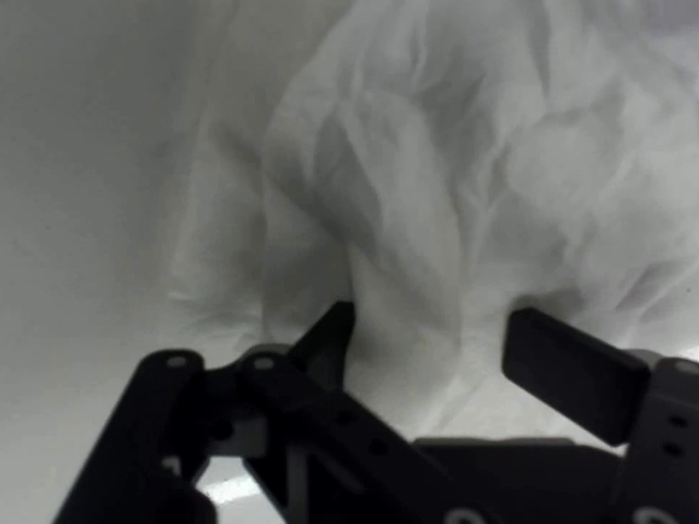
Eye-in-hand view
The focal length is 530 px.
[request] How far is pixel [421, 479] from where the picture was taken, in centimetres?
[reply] 7.6 cm
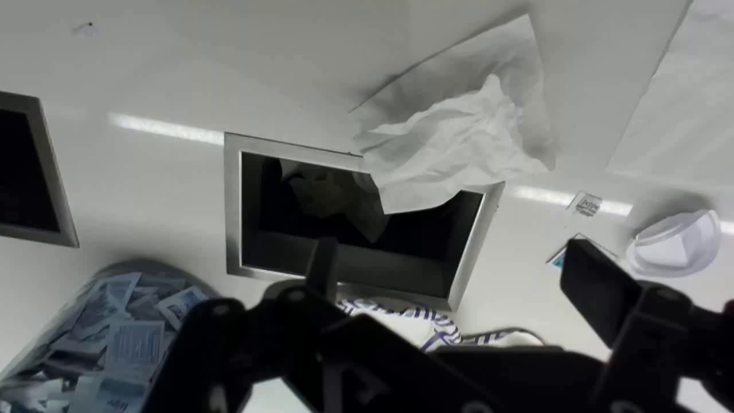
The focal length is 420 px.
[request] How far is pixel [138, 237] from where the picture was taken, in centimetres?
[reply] 50.9 cm
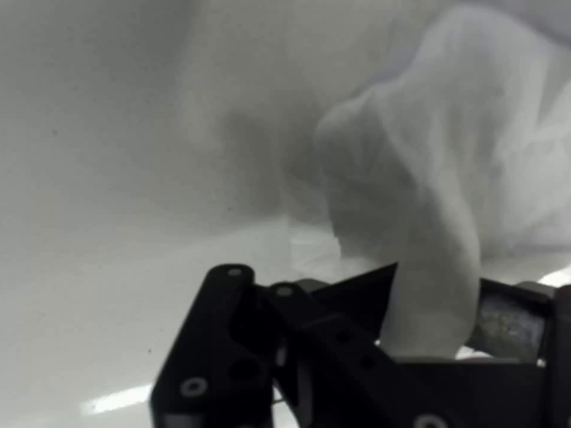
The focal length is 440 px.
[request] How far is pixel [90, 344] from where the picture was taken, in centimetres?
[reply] 20.2 cm
